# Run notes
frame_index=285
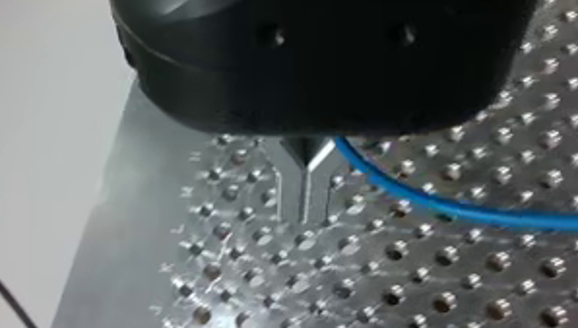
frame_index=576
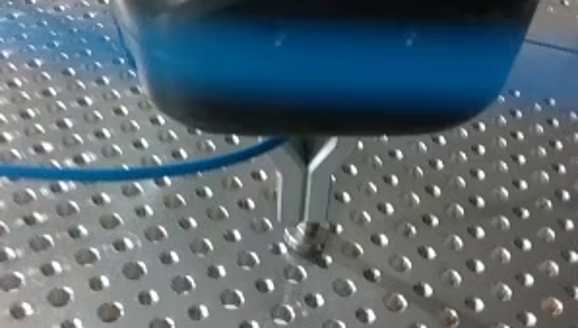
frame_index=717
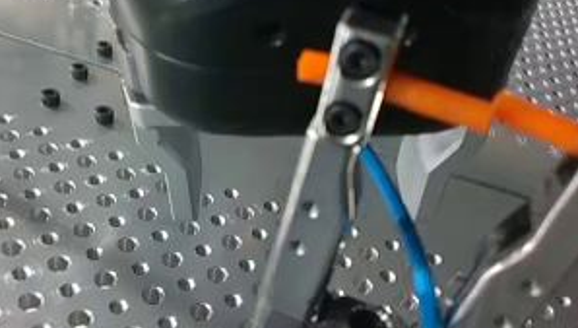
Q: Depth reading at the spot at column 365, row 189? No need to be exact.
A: around 12 inches
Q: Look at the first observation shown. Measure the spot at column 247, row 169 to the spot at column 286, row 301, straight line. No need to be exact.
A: around 3 inches
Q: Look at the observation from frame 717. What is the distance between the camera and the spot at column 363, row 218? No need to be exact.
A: around 11 inches
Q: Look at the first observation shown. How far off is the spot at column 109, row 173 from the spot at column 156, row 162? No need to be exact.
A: around 1 inch
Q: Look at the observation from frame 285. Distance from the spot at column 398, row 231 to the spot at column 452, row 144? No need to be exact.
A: around 2 inches
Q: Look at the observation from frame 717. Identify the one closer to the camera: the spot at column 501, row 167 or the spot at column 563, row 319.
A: the spot at column 563, row 319
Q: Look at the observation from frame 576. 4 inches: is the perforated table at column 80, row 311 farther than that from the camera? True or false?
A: true
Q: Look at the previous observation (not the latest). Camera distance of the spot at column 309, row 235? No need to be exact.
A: around 10 inches
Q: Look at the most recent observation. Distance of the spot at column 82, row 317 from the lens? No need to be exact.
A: around 9 inches
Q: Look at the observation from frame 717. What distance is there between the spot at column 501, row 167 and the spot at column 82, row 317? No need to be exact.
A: around 10 inches
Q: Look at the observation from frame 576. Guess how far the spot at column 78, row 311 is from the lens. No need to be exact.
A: around 8 inches
